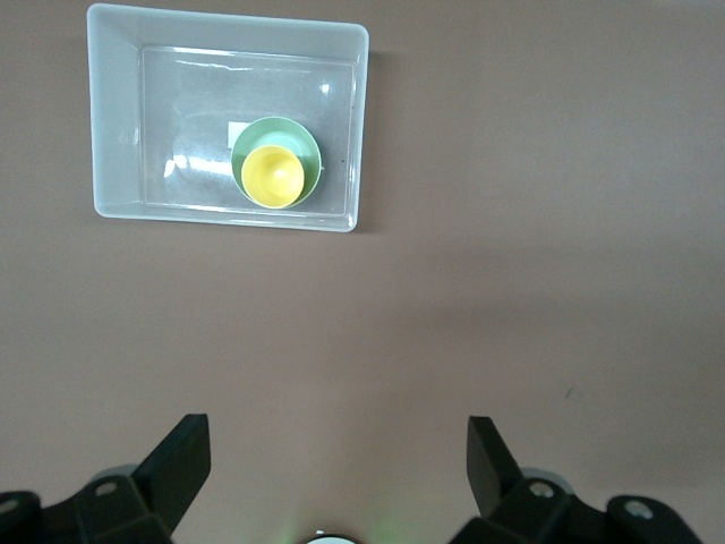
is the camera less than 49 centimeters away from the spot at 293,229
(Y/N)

N

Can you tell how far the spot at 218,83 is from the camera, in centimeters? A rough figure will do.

Its depth is about 60 centimeters.

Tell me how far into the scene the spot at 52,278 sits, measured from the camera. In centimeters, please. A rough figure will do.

Maybe 64 centimeters.

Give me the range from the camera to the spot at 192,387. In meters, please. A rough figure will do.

The camera is 0.68 meters from the spot at 192,387.

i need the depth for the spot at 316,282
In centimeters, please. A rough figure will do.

The depth is 66 centimeters.

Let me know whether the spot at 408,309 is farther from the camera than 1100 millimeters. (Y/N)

N

